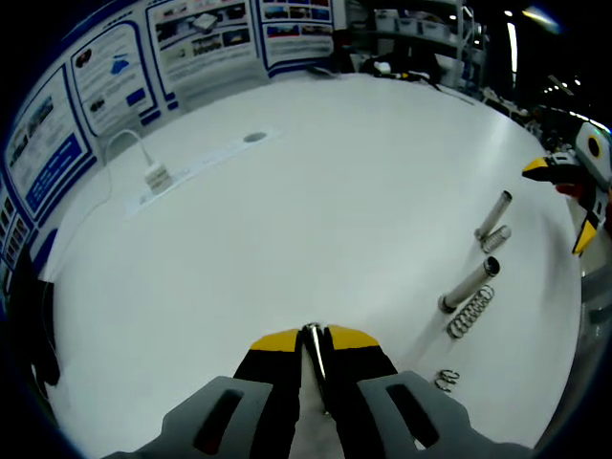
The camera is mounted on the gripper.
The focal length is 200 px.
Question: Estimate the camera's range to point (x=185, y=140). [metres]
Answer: 0.368

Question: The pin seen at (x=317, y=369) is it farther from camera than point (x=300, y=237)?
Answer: Nope

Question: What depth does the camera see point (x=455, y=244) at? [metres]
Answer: 0.150

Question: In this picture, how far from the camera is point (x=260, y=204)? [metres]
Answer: 0.198

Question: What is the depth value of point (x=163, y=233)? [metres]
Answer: 0.185

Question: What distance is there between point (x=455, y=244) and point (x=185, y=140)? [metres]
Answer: 0.520

